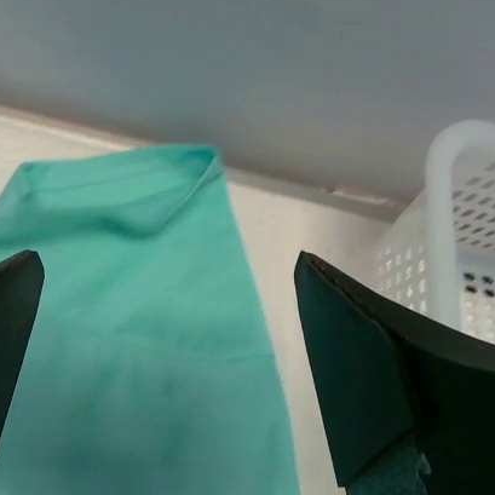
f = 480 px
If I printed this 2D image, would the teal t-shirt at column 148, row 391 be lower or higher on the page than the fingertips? lower
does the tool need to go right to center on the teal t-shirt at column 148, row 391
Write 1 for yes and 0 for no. 0
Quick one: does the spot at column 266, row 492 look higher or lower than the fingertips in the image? lower
